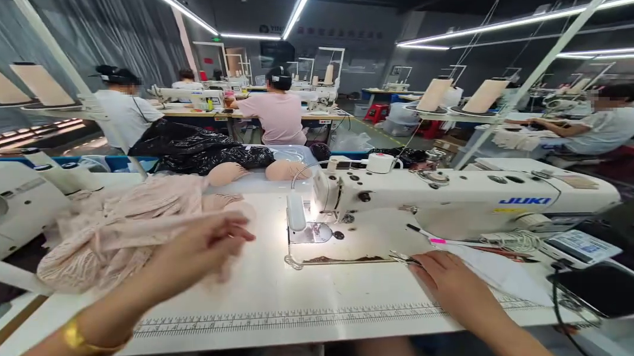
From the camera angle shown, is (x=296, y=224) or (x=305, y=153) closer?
(x=296, y=224)

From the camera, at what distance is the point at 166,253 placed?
19.7 cm

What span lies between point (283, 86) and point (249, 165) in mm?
871

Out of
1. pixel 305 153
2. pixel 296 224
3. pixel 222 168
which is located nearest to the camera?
pixel 296 224

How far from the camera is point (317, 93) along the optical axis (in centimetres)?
142.5

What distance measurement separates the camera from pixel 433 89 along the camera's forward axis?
19.76 inches

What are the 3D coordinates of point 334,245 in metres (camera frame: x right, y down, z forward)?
(0.034, 0.195, 0.432)

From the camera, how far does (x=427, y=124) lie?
3.149 meters

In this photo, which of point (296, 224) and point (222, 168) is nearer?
point (296, 224)

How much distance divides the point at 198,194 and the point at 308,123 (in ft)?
4.718

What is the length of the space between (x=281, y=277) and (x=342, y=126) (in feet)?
5.689

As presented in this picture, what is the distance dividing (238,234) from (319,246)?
0.211m

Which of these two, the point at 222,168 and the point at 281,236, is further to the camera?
the point at 222,168

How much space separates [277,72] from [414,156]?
101.5cm

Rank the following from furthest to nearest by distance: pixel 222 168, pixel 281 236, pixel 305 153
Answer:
pixel 305 153
pixel 222 168
pixel 281 236

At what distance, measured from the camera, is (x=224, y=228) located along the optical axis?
258 mm

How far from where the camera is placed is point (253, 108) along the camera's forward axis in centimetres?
112.4

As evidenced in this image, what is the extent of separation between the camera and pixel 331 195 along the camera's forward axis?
302 mm

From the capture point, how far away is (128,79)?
89.9cm

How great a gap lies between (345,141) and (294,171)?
125.8cm

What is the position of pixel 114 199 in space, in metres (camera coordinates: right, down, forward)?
(-0.486, 0.071, 0.390)

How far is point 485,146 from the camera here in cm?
215.4

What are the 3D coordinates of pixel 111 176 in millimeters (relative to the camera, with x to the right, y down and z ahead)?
(-598, -1, 463)
